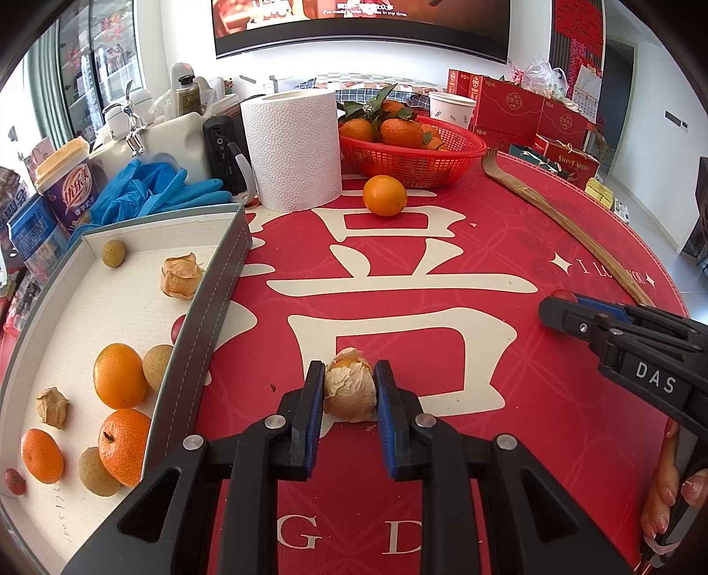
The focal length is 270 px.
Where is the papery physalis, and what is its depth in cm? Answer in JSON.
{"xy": [349, 391], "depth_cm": 10.1}
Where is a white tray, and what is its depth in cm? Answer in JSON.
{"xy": [208, 305], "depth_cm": 13.3}
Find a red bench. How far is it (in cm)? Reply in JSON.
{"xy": [442, 247], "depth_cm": 19.0}
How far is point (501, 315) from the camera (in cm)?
15.0
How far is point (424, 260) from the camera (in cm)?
18.1
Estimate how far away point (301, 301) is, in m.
0.160
